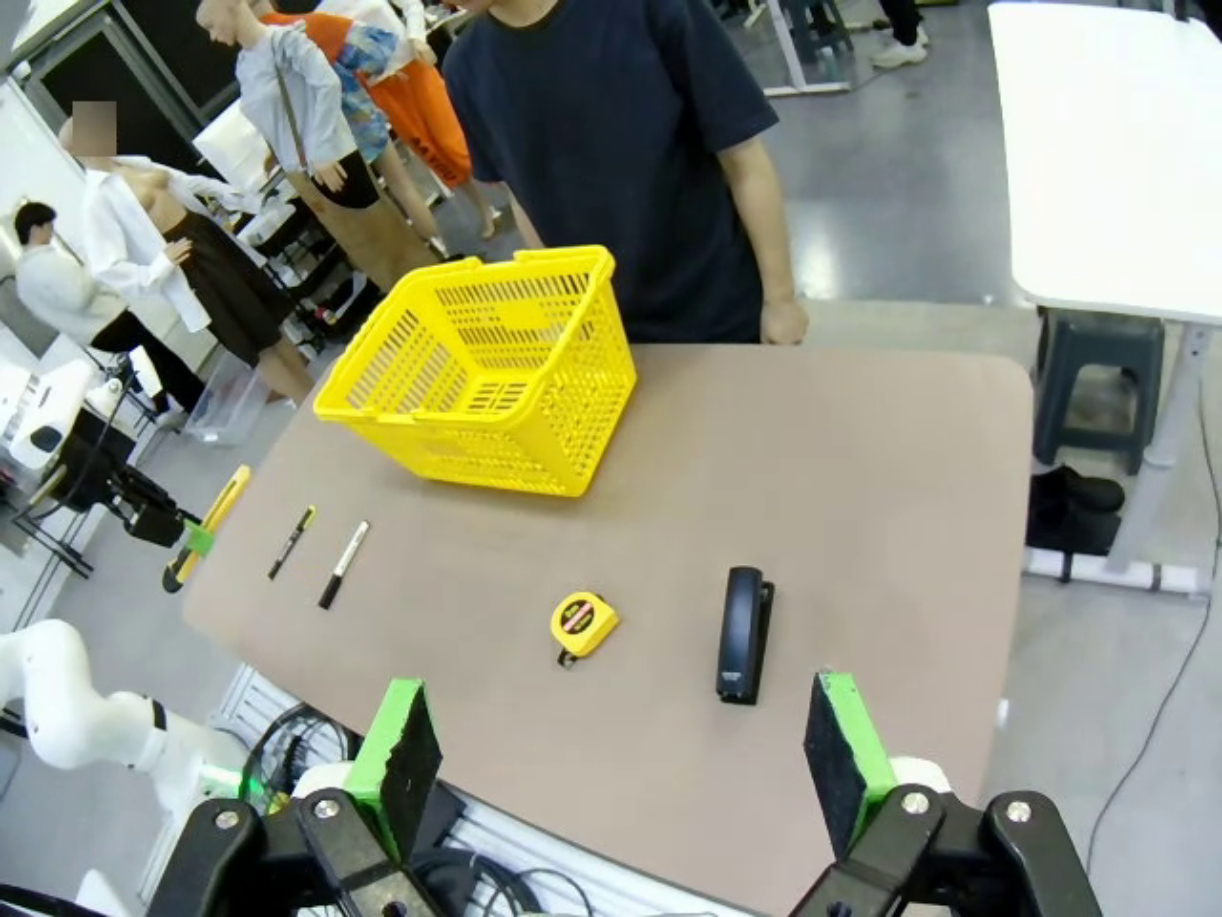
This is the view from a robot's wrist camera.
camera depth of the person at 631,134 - 823 mm
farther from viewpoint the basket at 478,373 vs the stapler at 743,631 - the basket
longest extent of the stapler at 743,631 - 120 mm
